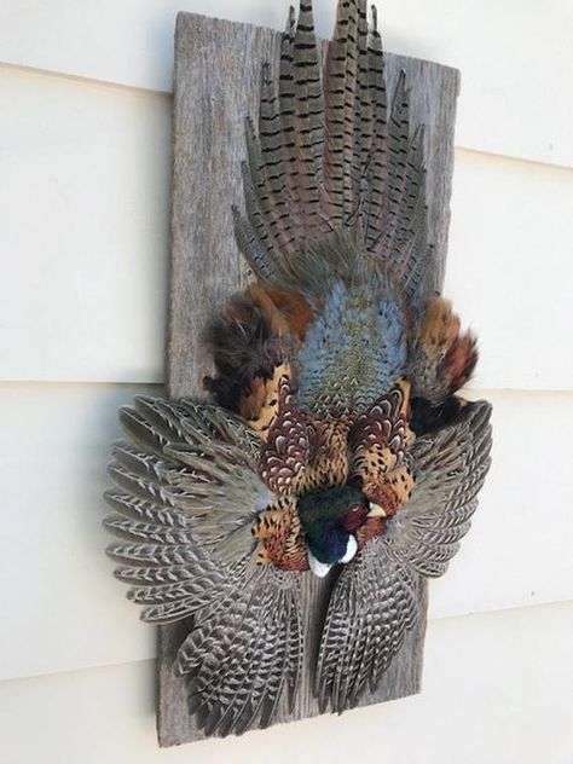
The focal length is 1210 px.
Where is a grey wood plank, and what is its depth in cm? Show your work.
Location: (218, 267)
Opposite edges: (260, 32), (278, 721)
Apparent size = sqrt((278 - 260)**2 + (721 - 32)**2) = 689 px
True size ~ 61.0 cm
Distance = focal length * true size / apparent size = 1210 * 61.0 / 689 = 107.1 cm
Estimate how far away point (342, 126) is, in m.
1.101
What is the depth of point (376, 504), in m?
1.138
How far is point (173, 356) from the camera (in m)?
1.074
